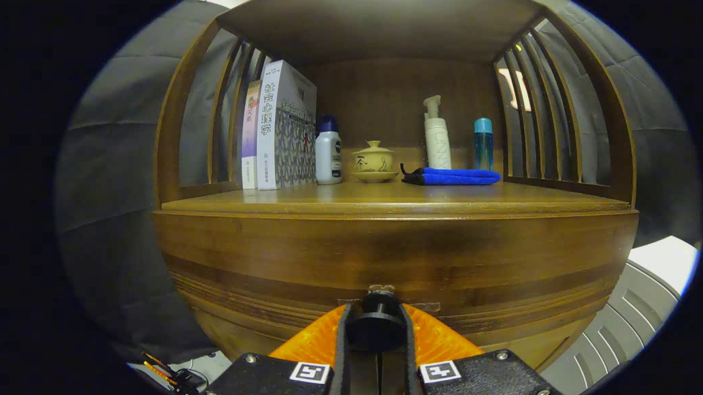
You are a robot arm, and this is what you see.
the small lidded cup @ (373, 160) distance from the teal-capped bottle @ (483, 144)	20.9 cm
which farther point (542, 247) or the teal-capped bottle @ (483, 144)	the teal-capped bottle @ (483, 144)
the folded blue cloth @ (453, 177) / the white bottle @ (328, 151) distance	20.8 cm
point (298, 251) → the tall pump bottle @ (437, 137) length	34.4 cm
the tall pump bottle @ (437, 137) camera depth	38.0 cm
